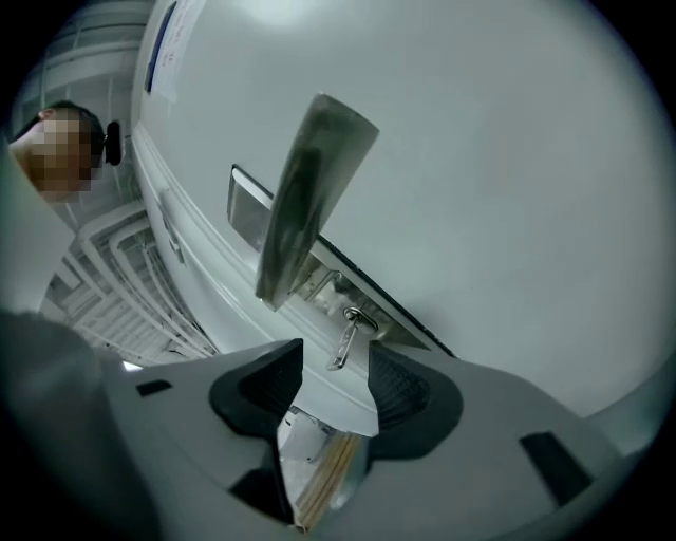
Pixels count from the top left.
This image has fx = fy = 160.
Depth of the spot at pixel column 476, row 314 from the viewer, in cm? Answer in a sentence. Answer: The depth is 10.2 centimeters.
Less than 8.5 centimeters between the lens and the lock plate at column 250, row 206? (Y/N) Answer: N
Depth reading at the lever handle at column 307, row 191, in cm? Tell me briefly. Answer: About 5.1 centimeters.
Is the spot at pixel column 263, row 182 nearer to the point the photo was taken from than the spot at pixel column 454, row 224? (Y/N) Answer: N
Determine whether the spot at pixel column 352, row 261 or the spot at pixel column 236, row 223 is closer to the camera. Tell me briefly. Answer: Should be the spot at pixel column 352, row 261.
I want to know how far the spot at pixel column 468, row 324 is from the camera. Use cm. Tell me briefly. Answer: Maybe 10.9 centimeters.
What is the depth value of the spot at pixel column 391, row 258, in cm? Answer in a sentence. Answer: It's roughly 11.4 centimeters from the lens.
